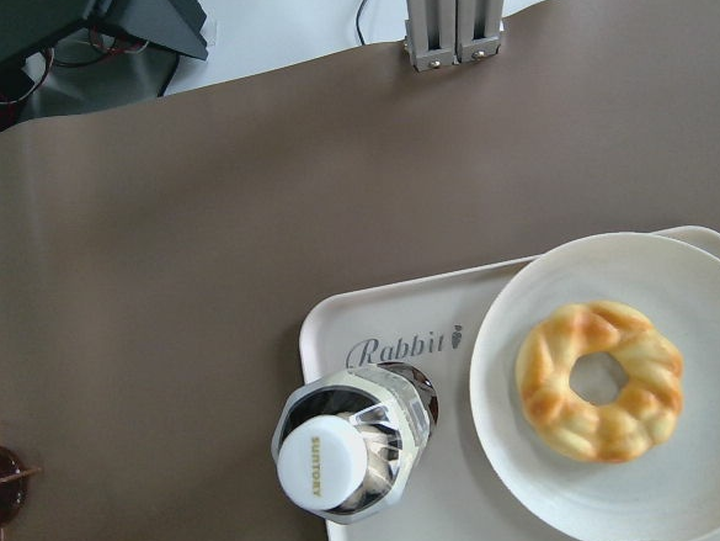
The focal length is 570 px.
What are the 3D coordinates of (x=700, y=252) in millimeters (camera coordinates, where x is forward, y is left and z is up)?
(355, -216, 12)

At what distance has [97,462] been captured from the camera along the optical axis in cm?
43.8

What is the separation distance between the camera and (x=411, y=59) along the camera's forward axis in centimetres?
42.7

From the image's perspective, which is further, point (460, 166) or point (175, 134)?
point (175, 134)

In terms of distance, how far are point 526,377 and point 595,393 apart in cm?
5.0

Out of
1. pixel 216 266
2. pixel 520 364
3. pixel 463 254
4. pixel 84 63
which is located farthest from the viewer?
pixel 84 63

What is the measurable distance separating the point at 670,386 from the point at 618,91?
0.689ft

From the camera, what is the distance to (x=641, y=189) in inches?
15.58

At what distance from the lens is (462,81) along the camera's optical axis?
0.428 metres

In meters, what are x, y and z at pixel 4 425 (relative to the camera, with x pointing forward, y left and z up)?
(0.455, 0.280, -0.122)

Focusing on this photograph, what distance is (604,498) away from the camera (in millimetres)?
371

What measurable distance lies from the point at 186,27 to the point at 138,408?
34.2cm

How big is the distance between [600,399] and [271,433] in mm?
231

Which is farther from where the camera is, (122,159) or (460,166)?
(122,159)

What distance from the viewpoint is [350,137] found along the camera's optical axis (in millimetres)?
437

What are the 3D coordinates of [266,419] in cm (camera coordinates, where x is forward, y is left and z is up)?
(42.1, 6.9, -11.0)

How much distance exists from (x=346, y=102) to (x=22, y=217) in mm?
284

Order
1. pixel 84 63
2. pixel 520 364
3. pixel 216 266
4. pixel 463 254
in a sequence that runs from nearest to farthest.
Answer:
pixel 520 364 → pixel 463 254 → pixel 216 266 → pixel 84 63

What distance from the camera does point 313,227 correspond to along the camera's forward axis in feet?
1.423

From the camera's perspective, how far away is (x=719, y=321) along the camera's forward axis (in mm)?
365

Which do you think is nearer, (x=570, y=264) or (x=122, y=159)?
(x=570, y=264)

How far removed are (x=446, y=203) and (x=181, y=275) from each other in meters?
0.211

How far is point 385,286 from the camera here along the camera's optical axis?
0.407 meters
